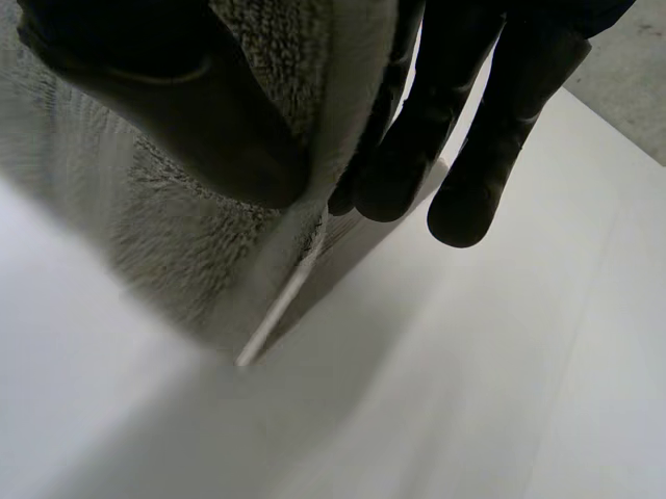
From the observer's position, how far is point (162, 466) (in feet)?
0.579

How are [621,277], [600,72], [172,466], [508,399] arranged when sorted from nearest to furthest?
[172,466], [508,399], [621,277], [600,72]

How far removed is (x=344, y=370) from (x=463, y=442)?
0.079 metres

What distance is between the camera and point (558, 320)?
0.297 m

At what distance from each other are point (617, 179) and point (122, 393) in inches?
21.80

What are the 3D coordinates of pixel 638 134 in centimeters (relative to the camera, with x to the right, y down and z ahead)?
(44.0, -15.9, 57.8)

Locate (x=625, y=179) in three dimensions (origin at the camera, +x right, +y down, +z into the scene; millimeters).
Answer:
(362, -82, 496)

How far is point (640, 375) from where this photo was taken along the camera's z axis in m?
0.300

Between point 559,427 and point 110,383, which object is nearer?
point 110,383

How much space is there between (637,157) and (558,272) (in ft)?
1.164

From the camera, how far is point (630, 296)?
0.347m

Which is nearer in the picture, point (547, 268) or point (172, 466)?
point (172, 466)

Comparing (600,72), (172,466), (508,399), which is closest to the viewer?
(172,466)

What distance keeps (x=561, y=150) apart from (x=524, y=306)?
0.276 metres

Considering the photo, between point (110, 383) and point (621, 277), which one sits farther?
point (621, 277)

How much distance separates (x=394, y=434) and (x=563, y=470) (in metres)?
0.112

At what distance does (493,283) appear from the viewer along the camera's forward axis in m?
0.292

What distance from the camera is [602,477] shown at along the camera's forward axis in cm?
24.7

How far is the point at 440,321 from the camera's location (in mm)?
259

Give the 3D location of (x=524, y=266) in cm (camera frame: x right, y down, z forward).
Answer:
(15.0, 1.6, 31.4)

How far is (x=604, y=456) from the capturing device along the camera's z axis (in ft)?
0.835

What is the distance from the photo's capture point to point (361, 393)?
0.721 feet

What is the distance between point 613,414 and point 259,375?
0.241 metres
